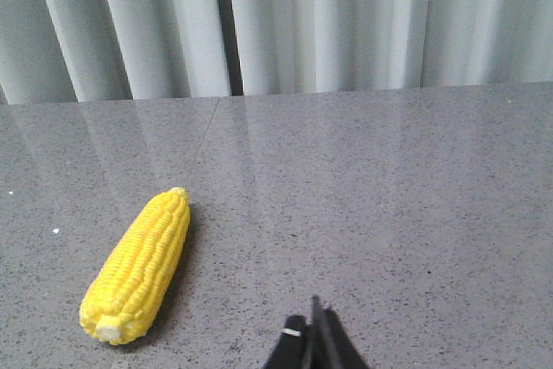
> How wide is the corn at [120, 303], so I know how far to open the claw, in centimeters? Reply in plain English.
For the corn at [120, 303], the width is 4.6 centimeters.
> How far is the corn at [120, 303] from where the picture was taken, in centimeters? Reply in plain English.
The estimated depth of the corn at [120, 303] from the camera is 31.6 centimeters.
